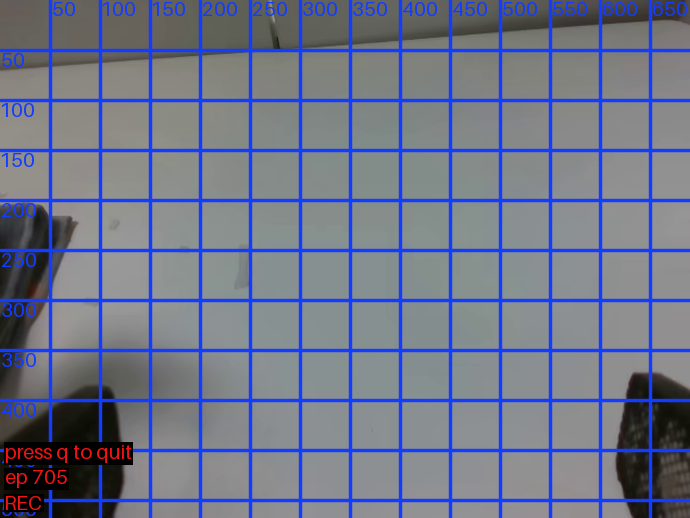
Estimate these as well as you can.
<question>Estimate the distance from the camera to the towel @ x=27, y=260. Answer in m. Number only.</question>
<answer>0.484</answer>
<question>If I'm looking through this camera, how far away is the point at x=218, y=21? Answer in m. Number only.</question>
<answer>0.651</answer>
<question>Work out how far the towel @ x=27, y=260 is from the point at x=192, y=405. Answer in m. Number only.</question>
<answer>0.179</answer>
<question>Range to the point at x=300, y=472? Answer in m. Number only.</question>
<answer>0.378</answer>
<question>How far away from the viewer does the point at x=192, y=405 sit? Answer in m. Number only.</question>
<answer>0.410</answer>
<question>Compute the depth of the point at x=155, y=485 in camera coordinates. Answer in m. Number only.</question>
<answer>0.378</answer>
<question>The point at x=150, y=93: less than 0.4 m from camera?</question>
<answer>no</answer>
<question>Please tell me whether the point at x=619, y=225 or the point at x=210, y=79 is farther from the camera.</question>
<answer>point at x=210, y=79</answer>
